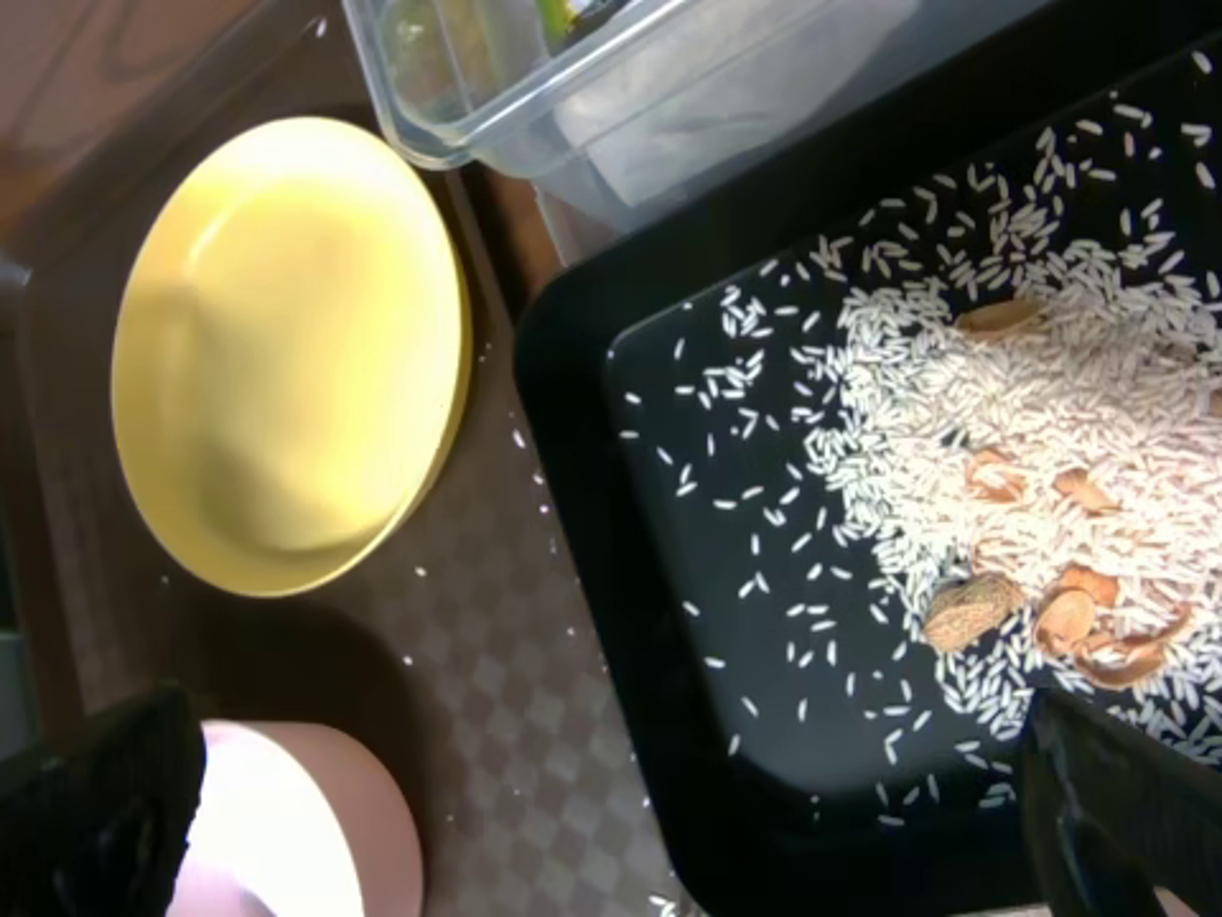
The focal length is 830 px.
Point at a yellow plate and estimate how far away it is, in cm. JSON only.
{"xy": [291, 334], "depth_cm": 33.2}
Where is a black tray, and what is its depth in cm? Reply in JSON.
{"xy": [785, 849], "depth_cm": 23.8}
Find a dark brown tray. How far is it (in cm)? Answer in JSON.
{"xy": [439, 661], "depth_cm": 29.6}
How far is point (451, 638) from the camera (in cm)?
29.4
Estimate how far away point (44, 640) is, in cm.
39.1
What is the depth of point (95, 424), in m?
0.393
